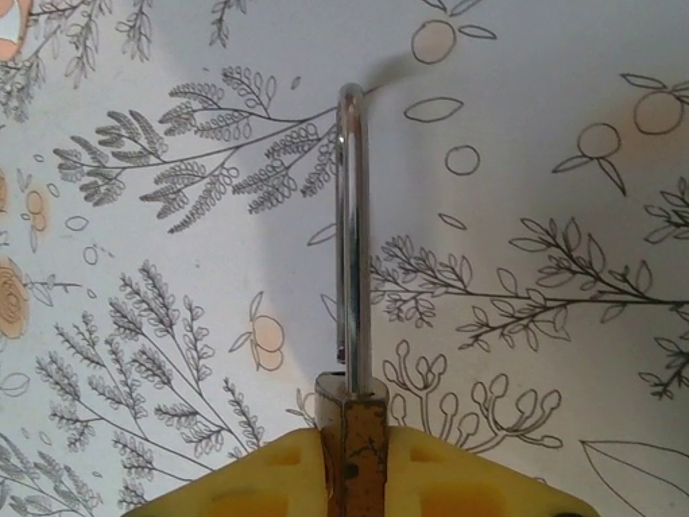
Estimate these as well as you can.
Is the point at 73,431 set back farther from the camera than the point at 440,296? Yes.
what depth is the point at 495,219 at
(in centimeters) No need to be exact. 10 cm.
Can you tell if the point at 95,328 is more than 30 cm away from the camera? No.
Does the gap between the lens and the point at 589,336 exceed 4 cm? Yes.
How far away from the viewer does the point at 399,348 sit (centimeters)? No need to be exact. 11 cm.
In this picture, how far from the camera is the point at 491,105 (centimeters)? No need to be exact. 9 cm.
